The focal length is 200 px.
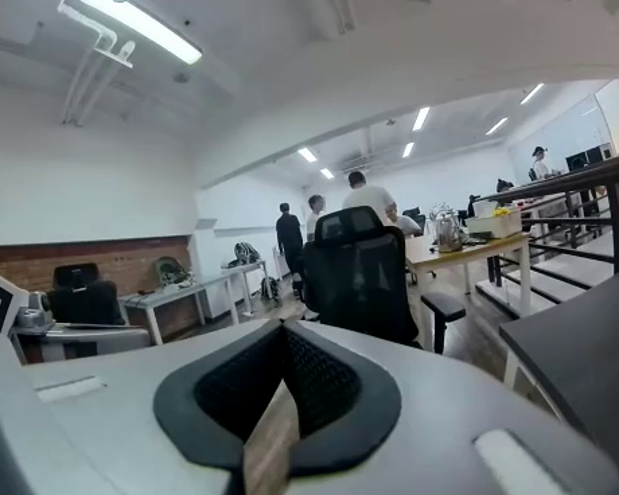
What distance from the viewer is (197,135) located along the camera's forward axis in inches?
104.66

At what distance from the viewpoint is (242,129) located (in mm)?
2410

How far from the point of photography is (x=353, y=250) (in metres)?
1.023

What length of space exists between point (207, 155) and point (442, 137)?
5.924 m

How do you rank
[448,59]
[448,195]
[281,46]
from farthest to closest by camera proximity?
[448,195]
[281,46]
[448,59]

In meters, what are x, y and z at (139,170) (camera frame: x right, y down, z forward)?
(-2.253, -0.978, 2.033)

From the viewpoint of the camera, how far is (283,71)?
2.088 meters

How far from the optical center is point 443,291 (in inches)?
92.75

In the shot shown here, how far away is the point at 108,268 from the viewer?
1696mm

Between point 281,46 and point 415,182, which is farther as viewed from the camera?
point 415,182

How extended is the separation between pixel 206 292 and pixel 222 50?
10.988 ft

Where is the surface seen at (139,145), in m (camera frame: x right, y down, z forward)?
(-2.329, -1.348, 2.013)

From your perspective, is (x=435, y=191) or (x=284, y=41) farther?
(x=435, y=191)

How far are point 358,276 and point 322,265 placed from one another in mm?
189

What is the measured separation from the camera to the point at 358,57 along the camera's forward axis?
5.933ft

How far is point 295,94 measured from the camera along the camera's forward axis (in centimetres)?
211.8

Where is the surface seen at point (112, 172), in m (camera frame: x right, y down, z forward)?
(-2.375, -0.840, 1.696)

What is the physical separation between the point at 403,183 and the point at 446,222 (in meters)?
4.825

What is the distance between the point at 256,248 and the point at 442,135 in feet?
19.075

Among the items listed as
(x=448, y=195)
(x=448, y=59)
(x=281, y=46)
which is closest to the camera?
(x=448, y=59)

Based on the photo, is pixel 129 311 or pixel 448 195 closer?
pixel 129 311

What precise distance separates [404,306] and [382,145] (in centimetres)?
571.9

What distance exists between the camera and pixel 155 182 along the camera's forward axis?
225.5 cm
